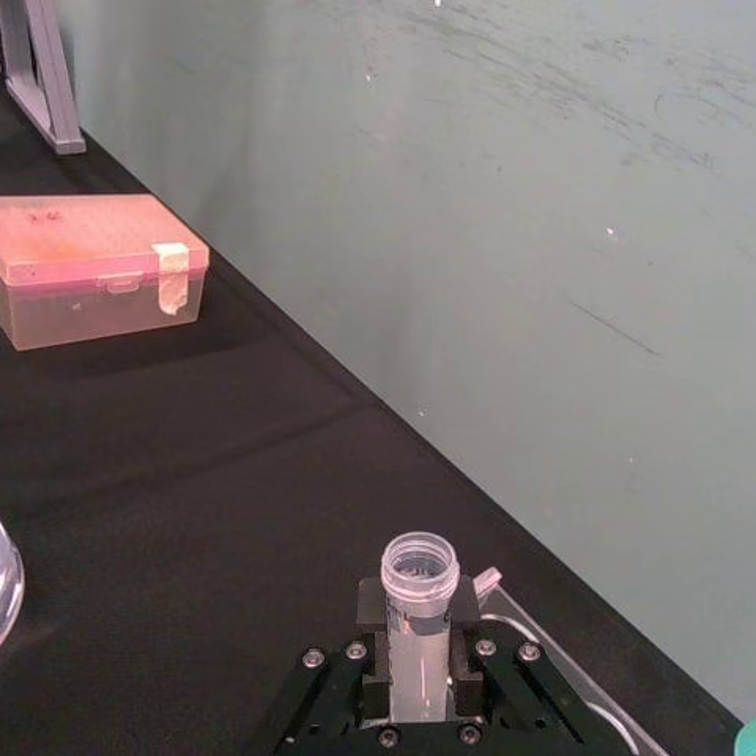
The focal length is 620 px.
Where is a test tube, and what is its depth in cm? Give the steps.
Pixel: (424, 622)
Opposite edges: (388, 627), (449, 627)
Size in pixels = 449 - 388 = 61 px
Physical size ≈ 1.4 cm
Distance = focal length × physical size / size in pixels = 620 × 1.4 / 61 = 14.2 cm
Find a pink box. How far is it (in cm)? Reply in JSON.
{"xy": [66, 268], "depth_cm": 33.2}
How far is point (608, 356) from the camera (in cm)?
66.8
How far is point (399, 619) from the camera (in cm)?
14.3
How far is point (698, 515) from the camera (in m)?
0.645
